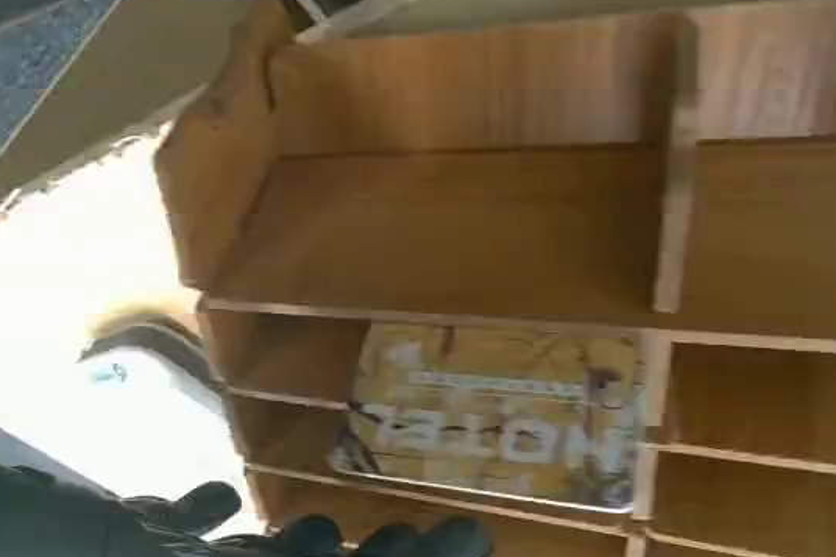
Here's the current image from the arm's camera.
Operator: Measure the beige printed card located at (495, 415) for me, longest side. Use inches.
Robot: Approximately 2 inches
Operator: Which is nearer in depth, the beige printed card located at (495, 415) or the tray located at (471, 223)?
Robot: The beige printed card
